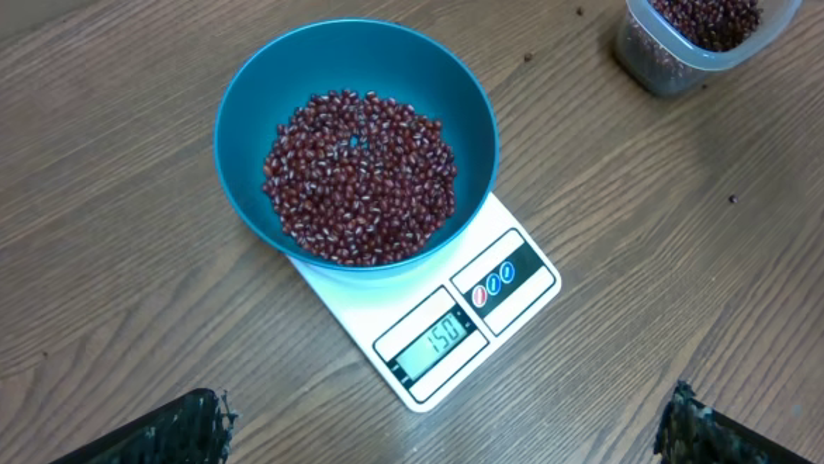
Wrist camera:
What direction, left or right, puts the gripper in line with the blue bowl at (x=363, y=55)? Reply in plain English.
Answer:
Relative to the end effector, the blue bowl at (x=363, y=55) falls on the left.
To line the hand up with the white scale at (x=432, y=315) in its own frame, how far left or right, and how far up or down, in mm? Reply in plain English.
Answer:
The sideways and vertical offset from the gripper's axis to the white scale at (x=432, y=315) is 11 mm to the left and 112 mm down.
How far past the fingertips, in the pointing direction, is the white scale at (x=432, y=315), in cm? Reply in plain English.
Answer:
Moving straight along its axis, the tool tip reaches the level of the white scale at (x=432, y=315) after 20.6 cm.
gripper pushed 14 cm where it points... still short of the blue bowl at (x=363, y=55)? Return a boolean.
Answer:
true
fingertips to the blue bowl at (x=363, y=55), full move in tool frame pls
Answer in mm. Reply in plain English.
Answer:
The hand-frame displacement from the fingertips to the blue bowl at (x=363, y=55) is 58 mm to the left, 58 mm up and 269 mm forward.
